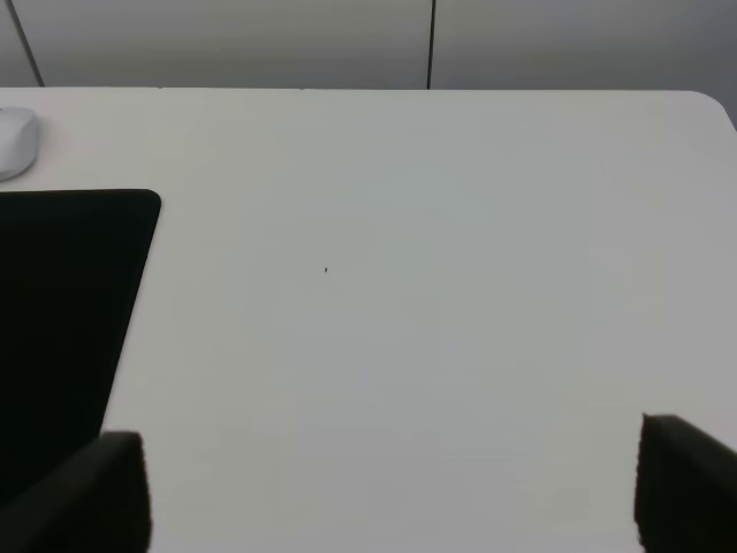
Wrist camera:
The image puts the mouse located at [13, 139] at a depth of 56.2 cm.
Given the spot at pixel [82, 236] and the spot at pixel [190, 78], the farther one from the lens is the spot at pixel [190, 78].
A string stretched from the mouse located at [13, 139] to the spot at pixel [99, 96] would measure 9.8 cm.
In camera coordinates, the spot at pixel [311, 99] has a depth of 63.6 cm.
